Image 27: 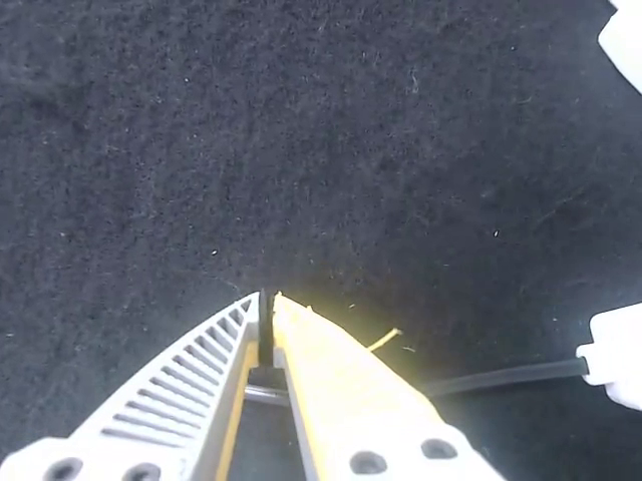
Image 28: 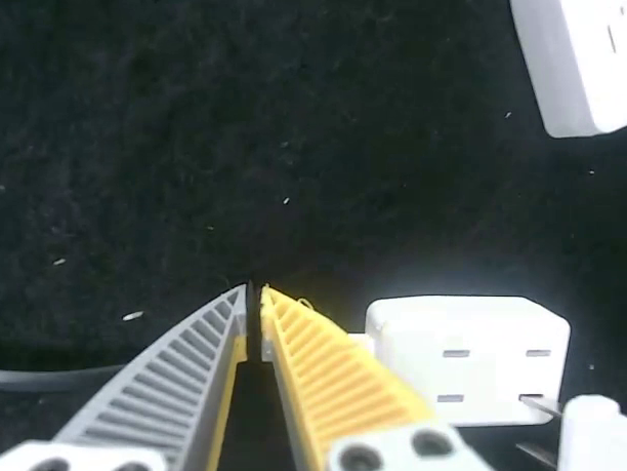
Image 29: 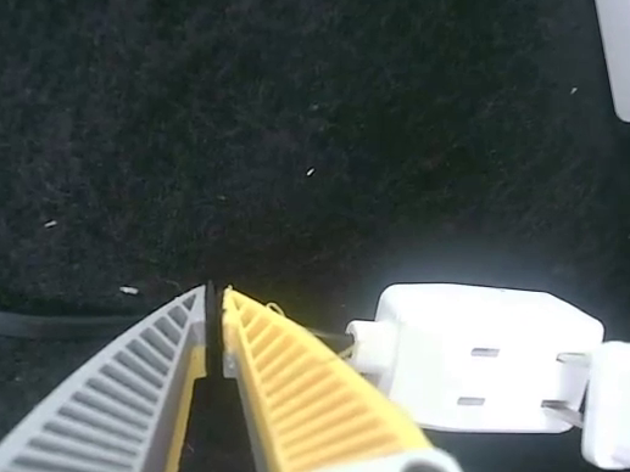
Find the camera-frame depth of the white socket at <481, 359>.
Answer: 117 mm, roughly.
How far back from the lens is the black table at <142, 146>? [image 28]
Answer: Close to 103 mm.
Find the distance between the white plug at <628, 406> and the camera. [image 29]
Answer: The white plug at <628, 406> sits about 110 mm away.
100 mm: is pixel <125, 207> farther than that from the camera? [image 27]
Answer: yes
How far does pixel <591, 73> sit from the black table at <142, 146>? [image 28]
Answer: They're about 101 mm apart.
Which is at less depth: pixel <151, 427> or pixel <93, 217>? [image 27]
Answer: Closer: pixel <151, 427>
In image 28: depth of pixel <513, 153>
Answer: About 125 mm.
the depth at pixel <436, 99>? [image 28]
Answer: Maybe 117 mm.
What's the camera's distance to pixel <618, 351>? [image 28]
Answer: Its depth is about 147 mm.
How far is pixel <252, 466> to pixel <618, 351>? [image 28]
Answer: About 116 mm apart.
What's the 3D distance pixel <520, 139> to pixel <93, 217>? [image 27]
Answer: My estimate is 142 mm.
